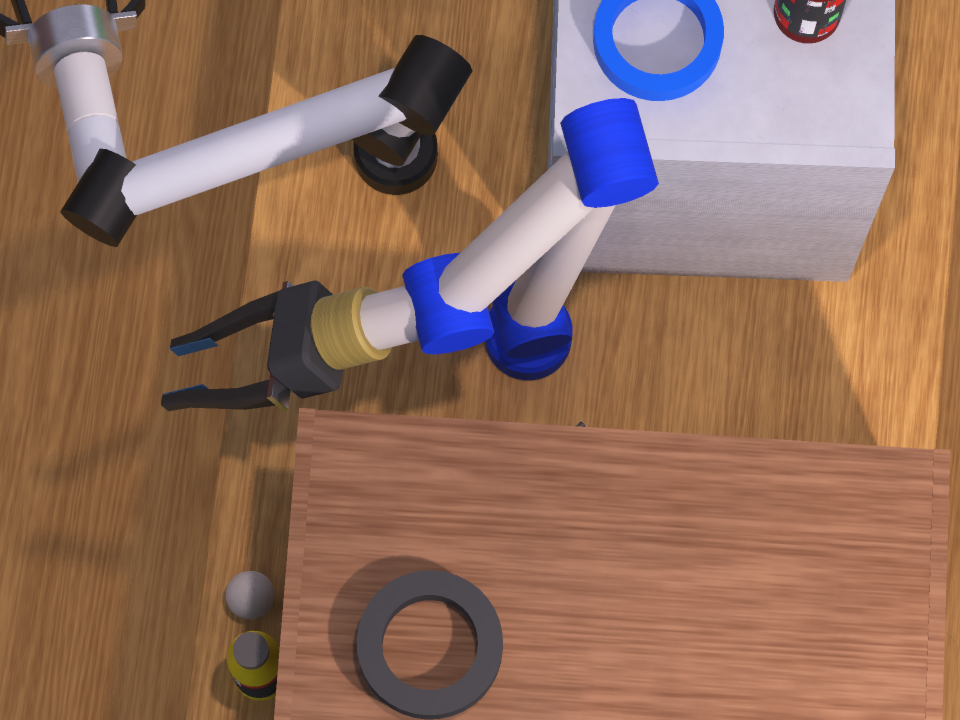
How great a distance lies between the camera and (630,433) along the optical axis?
2.651m

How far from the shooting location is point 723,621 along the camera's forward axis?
261.3 centimetres

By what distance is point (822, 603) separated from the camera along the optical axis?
8.585ft

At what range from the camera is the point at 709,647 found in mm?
2608

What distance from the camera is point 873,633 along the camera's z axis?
2611mm

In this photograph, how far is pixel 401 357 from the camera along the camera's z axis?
295.2 cm

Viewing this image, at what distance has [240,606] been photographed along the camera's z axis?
9.374 feet

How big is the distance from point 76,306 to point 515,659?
1249mm

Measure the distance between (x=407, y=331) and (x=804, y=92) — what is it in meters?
0.377

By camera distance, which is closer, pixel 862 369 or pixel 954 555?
pixel 862 369

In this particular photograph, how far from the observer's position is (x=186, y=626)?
3625 millimetres

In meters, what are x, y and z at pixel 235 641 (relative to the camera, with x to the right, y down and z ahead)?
(-0.206, 0.237, 2.750)

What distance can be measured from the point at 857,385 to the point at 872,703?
0.431 m

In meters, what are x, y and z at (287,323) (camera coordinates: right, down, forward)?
(-0.158, -0.030, 2.677)

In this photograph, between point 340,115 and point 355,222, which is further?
point 355,222

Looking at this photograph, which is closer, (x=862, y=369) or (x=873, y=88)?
(x=873, y=88)

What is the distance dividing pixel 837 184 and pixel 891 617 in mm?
360
